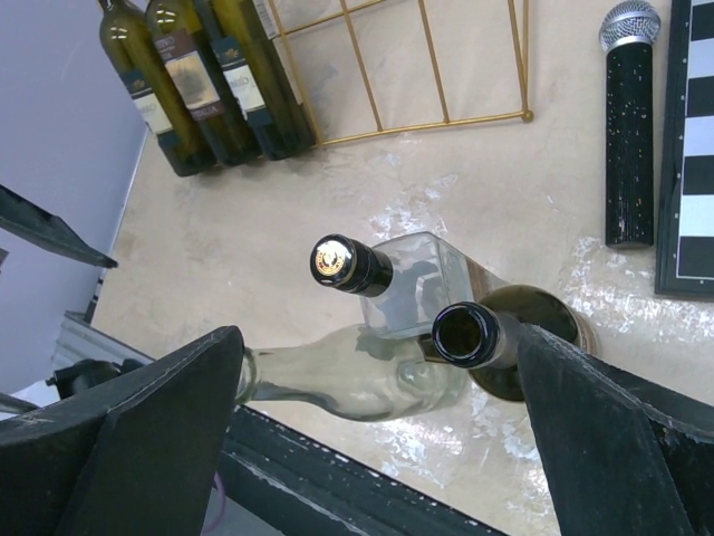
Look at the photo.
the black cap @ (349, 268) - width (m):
0.027
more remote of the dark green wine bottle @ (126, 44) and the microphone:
dark green wine bottle
